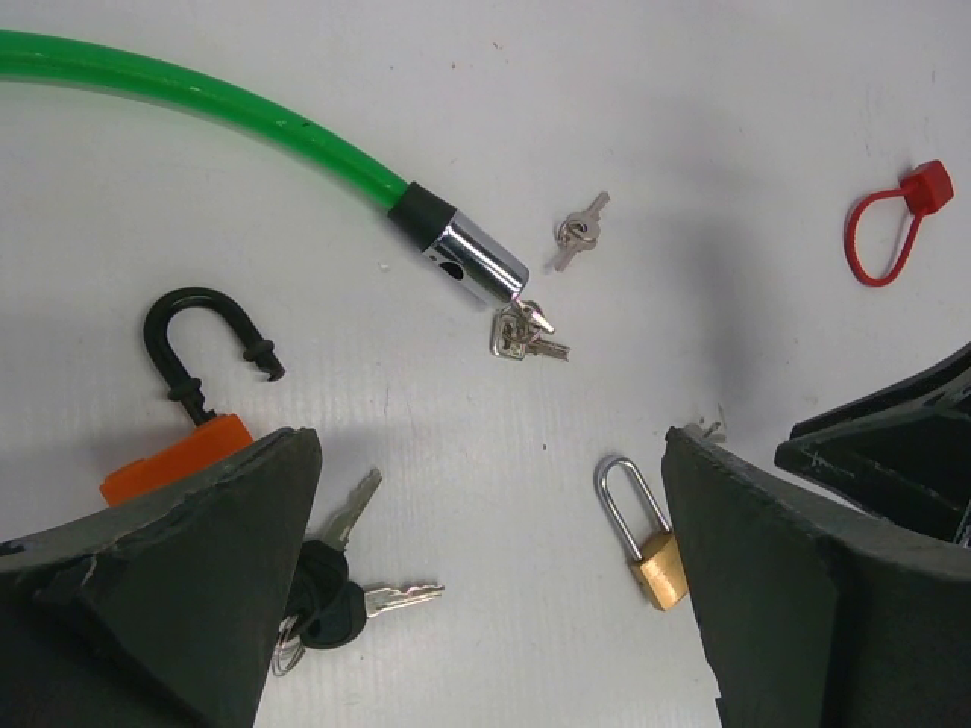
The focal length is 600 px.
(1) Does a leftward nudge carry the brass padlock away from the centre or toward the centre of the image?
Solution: toward the centre
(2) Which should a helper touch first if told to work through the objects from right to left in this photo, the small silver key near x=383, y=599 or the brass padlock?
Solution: the brass padlock
